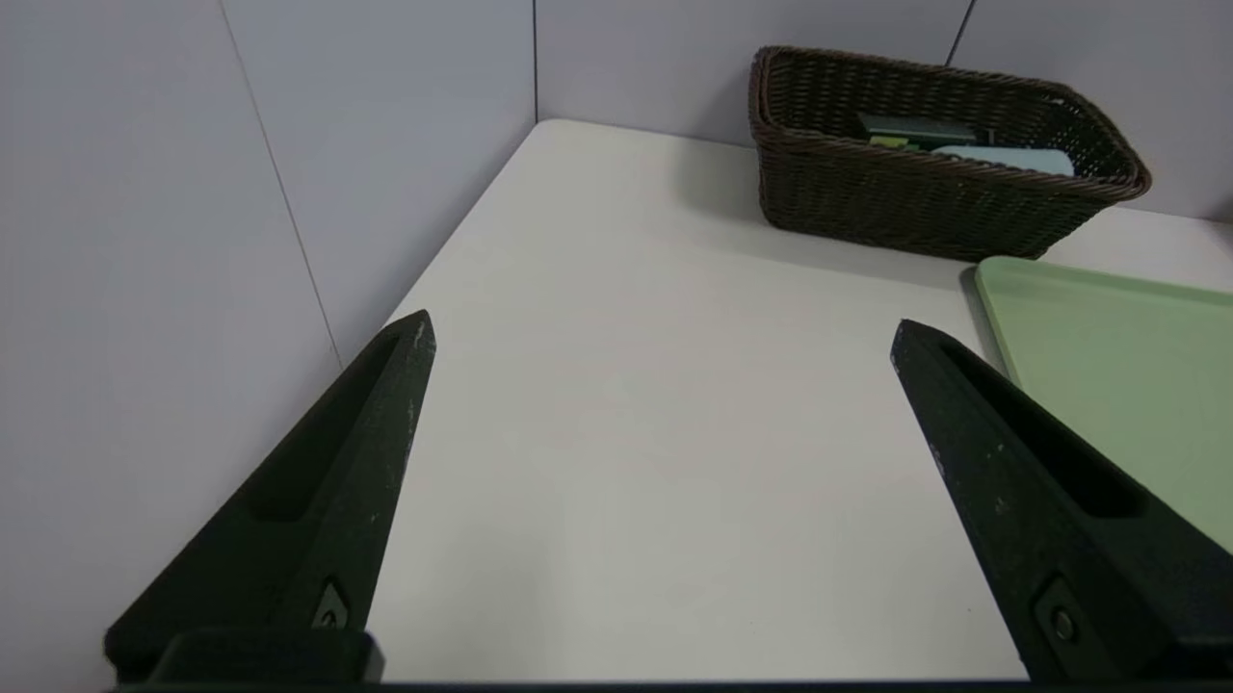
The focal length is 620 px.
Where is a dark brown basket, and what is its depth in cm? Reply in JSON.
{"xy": [927, 203], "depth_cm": 48.5}
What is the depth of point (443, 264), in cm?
47.8
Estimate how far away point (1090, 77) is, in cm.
56.0
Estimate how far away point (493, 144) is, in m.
0.599
